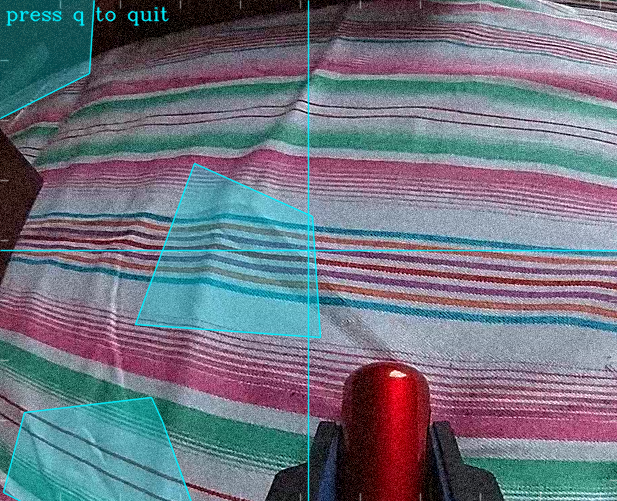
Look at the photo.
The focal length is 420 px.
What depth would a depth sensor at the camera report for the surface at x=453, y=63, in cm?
23.5
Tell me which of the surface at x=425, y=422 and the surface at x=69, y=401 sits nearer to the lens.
surface at x=425, y=422
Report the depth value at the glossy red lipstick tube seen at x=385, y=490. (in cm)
9.1
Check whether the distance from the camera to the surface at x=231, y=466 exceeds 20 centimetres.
No
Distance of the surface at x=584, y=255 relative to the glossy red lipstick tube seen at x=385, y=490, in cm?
12.3
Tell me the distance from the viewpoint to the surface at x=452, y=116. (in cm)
20.5
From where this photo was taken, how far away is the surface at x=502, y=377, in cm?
12.6
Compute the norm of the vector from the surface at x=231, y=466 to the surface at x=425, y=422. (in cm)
7.3
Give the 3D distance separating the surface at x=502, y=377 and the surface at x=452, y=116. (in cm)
13.9
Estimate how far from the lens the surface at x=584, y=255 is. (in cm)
14.3
